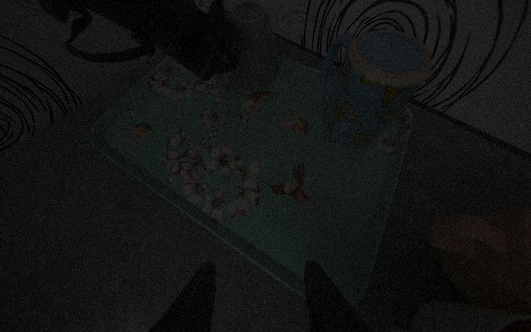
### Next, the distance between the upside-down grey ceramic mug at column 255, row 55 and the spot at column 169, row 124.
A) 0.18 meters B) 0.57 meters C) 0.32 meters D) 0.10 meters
A)

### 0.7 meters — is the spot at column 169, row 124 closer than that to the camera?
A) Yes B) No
A)

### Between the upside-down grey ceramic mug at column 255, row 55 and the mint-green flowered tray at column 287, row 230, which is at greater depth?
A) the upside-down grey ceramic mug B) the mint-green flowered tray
A)

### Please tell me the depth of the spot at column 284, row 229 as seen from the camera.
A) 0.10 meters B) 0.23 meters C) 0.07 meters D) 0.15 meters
B)

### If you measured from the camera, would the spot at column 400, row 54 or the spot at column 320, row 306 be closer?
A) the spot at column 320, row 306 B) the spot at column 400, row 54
A)

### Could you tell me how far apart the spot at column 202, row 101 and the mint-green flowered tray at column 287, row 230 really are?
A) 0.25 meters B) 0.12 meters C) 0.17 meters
A)

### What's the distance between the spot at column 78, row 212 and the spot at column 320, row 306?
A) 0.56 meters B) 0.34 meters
B)

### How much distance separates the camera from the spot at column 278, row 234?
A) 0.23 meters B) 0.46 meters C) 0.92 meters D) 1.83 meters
A)

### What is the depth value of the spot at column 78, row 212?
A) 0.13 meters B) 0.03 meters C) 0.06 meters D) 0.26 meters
D)

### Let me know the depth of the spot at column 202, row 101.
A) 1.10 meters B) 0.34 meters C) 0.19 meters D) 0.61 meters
B)

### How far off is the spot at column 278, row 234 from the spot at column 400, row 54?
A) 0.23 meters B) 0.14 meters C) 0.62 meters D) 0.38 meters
A)

